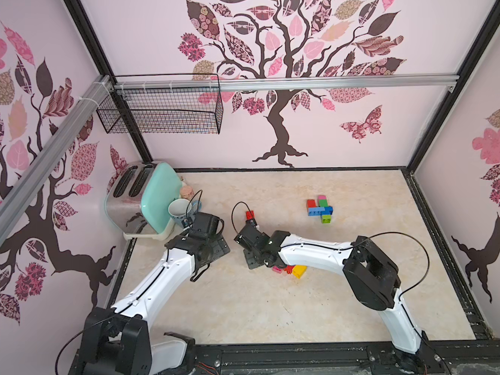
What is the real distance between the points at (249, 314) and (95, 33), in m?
0.976
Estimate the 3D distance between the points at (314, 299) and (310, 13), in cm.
87.1
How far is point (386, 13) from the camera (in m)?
0.803
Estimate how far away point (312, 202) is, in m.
1.093
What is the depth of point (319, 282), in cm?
90.1
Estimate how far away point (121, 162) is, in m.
1.018
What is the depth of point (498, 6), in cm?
76.5
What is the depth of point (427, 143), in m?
1.140
